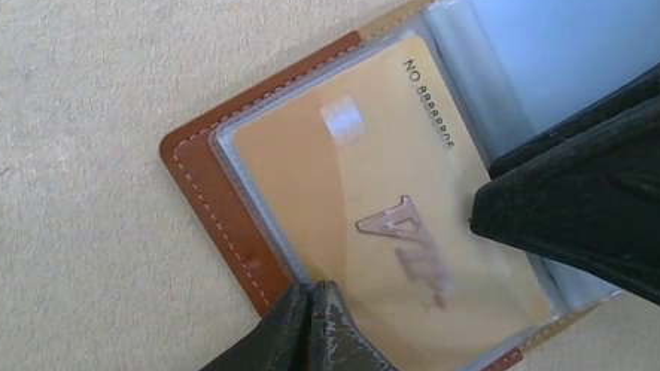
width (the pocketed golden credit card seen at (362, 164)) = 5 centimeters
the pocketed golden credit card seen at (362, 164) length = 9 centimeters
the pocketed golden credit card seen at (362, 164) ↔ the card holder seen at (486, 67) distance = 4 centimeters
